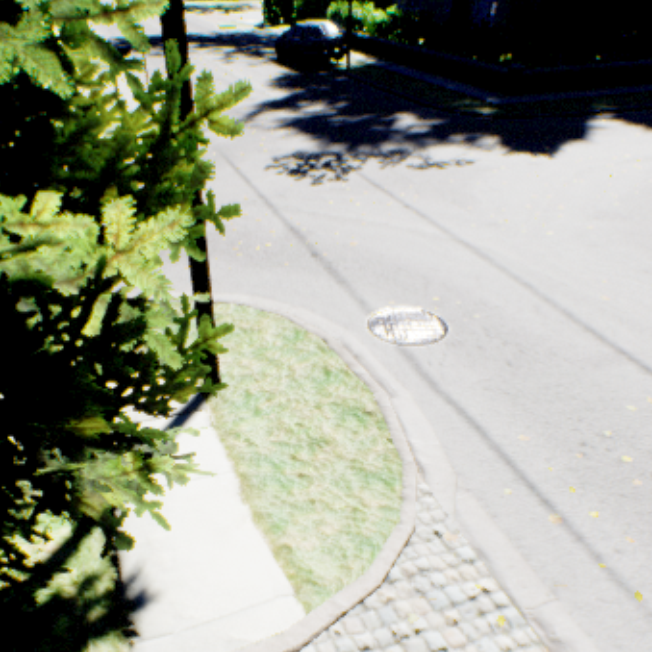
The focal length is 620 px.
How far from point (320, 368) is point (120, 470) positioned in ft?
15.2

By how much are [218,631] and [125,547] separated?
1.49m

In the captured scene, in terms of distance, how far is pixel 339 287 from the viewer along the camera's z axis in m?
10.2

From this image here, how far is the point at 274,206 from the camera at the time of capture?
13717mm

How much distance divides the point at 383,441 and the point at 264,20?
50926 millimetres

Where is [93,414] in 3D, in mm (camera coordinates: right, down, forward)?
(-1069, 409, 2729)

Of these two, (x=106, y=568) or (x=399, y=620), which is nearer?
(x=399, y=620)

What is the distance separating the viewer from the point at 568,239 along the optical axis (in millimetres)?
12115

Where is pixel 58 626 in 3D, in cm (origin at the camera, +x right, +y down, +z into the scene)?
(-213, 237, 442)

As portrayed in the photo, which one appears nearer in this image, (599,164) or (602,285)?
(602,285)

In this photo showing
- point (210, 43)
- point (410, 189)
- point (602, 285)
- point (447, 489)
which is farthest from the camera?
point (210, 43)

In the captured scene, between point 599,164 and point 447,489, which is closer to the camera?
point 447,489

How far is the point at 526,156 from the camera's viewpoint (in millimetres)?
17273

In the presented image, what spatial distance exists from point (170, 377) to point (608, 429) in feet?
17.1

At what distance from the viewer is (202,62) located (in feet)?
110

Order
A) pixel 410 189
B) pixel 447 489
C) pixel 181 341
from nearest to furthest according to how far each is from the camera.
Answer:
pixel 181 341 → pixel 447 489 → pixel 410 189

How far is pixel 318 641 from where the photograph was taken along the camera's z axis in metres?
4.40

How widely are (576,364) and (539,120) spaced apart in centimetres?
1487

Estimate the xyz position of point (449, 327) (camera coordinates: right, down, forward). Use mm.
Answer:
(1732, 90, 9061)

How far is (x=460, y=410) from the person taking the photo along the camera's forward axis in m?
7.25

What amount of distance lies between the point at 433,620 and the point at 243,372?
405 cm

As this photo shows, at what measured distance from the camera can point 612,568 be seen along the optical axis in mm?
5205

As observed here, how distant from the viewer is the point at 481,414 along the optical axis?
7188 mm
